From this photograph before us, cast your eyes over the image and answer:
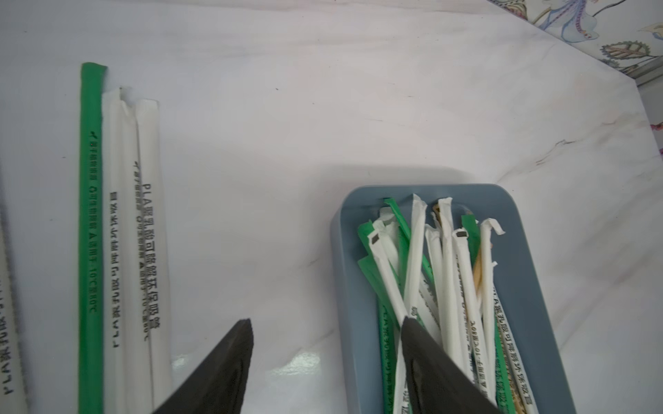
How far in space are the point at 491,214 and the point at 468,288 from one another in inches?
3.27

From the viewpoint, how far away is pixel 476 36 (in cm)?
35.5

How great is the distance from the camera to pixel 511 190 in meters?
0.290

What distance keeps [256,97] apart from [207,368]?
0.200m

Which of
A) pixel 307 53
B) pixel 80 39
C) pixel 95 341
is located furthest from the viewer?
pixel 307 53

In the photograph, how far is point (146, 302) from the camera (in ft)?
0.489

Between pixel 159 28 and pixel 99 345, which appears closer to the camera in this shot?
pixel 99 345

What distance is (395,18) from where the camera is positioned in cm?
30.3

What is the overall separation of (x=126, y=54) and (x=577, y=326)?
0.517 m

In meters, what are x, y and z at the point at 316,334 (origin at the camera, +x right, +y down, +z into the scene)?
(-0.010, 0.095, 0.178)

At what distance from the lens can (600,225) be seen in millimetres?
329

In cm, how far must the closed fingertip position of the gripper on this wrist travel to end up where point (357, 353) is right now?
11.0

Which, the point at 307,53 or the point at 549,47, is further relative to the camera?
the point at 549,47

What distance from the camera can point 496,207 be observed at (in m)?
0.229

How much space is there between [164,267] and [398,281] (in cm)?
17.3

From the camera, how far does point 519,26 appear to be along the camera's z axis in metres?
0.405

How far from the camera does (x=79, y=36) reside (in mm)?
177

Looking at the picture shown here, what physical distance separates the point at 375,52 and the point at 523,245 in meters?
0.247

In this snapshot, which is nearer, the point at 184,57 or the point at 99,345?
the point at 99,345

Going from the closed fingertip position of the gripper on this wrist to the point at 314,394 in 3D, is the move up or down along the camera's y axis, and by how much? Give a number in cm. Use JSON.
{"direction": "down", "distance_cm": 8.0}

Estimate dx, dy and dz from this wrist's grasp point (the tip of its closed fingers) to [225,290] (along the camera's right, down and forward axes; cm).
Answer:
(-7.4, 0.8, 7.1)

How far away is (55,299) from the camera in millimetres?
138

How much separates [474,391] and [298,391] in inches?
5.70

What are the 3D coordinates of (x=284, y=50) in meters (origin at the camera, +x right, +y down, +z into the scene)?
(-0.045, -0.144, 0.234)

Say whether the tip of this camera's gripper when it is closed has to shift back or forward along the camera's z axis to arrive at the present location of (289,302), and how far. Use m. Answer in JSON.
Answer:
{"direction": "forward", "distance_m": 0.082}

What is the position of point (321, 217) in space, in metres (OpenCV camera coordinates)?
(-0.006, 0.012, 0.203)

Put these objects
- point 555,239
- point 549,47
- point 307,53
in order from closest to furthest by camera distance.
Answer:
point 307,53 < point 555,239 < point 549,47
